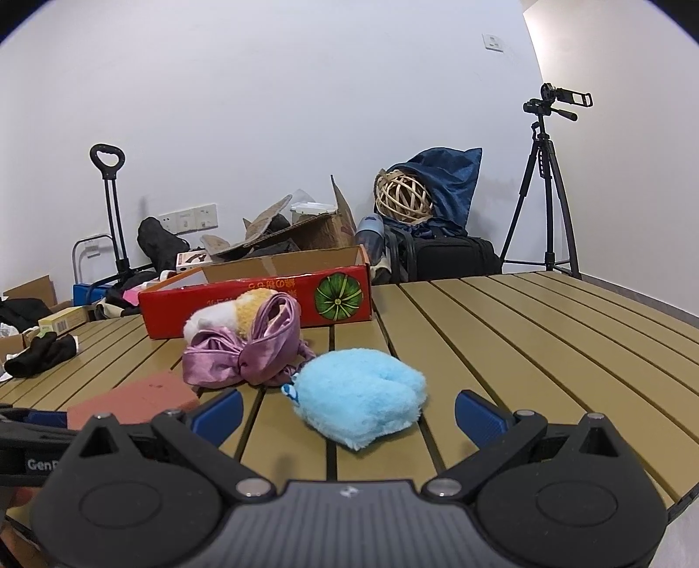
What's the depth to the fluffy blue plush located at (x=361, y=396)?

7.2 inches

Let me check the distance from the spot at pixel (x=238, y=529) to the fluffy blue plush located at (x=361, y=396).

5.7 inches

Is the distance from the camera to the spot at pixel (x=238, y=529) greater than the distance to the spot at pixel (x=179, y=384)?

no

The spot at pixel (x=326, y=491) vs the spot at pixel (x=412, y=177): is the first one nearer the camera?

yes

